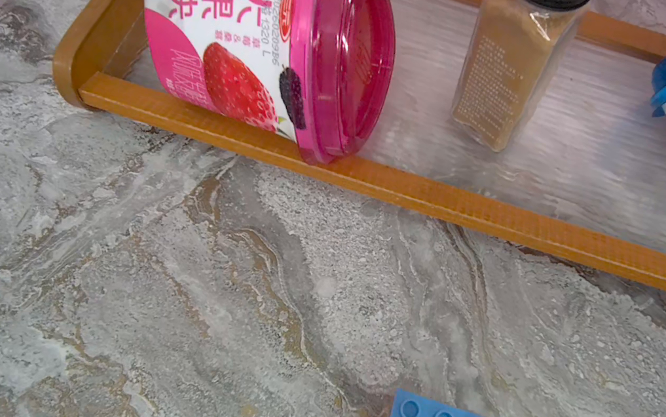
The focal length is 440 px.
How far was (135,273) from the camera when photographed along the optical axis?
0.863ft

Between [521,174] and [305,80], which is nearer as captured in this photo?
[305,80]

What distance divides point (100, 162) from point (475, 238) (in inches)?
9.24

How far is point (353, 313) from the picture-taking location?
24.8 centimetres

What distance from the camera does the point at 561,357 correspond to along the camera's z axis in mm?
232

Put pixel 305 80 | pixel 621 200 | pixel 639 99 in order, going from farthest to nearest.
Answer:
pixel 639 99 → pixel 621 200 → pixel 305 80

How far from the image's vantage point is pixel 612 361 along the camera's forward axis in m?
0.229

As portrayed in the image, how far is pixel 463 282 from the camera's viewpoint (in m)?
0.255

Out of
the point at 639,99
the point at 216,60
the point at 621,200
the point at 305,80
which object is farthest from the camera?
the point at 639,99

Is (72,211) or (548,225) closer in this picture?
(548,225)

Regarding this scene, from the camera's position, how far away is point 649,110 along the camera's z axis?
0.986 feet

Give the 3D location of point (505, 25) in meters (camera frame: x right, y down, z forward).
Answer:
(0.084, -0.080, 0.214)

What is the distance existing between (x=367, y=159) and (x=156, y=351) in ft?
0.527

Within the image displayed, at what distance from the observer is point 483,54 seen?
234 mm

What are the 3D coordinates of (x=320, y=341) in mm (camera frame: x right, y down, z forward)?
(-6, 70, 241)

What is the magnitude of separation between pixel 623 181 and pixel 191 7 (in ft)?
0.897

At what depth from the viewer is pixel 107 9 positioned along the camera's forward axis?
29.8 cm

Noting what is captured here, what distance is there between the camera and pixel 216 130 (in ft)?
0.897

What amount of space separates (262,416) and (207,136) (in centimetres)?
15.1

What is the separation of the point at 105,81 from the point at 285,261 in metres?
0.146

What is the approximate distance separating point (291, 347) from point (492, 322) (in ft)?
0.380

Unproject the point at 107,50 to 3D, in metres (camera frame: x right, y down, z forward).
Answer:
(-0.133, -0.086, 0.304)

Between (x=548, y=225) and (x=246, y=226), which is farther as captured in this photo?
(x=246, y=226)
